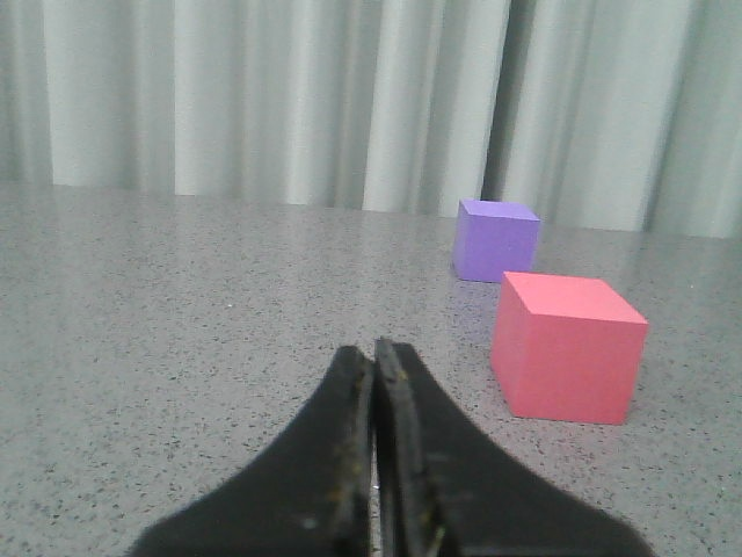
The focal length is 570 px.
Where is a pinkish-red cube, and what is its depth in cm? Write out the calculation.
Position in the image: (568, 337)
Edges: (493, 341), (641, 355)
Apparent size = √((641 − 493)² + (355 − 341)²) = 149 px
Real size ≈ 8.2 cm
Depth = focal length × real size / apparent size = 570 × 8.2 / 149 = 31.4 cm
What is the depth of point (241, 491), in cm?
6.5
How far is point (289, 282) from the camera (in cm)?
45.6
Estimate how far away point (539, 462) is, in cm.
26.9
